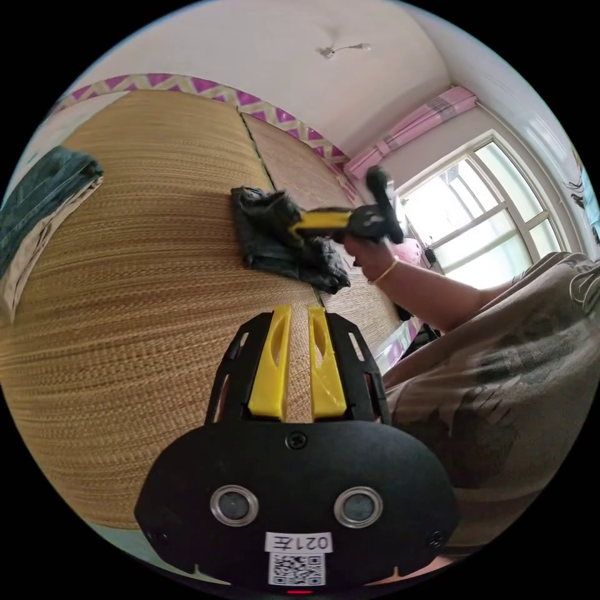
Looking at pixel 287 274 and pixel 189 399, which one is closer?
pixel 189 399

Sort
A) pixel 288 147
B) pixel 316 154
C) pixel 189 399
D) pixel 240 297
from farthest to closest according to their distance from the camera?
1. pixel 316 154
2. pixel 288 147
3. pixel 240 297
4. pixel 189 399

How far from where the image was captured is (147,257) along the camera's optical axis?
0.821 feet

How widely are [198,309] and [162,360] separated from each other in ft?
0.369

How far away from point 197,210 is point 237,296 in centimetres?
24.8

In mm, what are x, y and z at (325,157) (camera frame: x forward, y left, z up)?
(1984, -339, 2105)

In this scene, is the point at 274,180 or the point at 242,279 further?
the point at 274,180

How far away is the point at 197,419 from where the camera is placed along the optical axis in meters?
0.218

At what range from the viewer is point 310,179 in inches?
40.95

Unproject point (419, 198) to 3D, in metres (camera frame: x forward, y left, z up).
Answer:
(1.776, -1.569, 1.425)

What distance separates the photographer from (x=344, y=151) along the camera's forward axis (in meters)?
1.969

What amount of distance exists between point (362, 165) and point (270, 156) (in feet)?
6.128

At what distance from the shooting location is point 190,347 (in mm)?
259

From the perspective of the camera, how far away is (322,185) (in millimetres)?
1139

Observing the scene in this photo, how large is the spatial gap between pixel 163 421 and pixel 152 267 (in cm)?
26.4

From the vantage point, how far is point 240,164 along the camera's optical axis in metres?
0.581

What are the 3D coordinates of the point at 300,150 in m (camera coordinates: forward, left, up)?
(1.355, 0.006, 1.545)

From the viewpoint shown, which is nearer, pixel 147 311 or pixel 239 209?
pixel 147 311

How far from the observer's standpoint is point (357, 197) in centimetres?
188.4

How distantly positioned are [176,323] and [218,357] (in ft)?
0.309

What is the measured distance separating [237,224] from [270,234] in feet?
0.283

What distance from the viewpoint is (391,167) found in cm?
177.6

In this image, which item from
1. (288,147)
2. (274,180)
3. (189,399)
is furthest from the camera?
(288,147)
